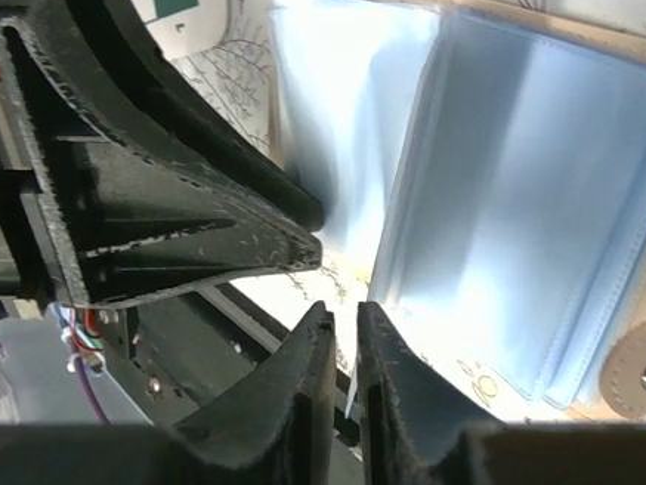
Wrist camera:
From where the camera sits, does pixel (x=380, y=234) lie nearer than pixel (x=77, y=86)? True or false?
false

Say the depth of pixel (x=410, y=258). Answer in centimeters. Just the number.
20.2

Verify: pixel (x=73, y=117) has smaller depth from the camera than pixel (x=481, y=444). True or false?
false

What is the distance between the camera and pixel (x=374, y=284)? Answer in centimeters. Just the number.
21.0

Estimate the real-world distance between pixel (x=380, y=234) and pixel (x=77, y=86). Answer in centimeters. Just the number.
10.3

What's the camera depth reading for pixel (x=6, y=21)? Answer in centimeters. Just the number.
15.0

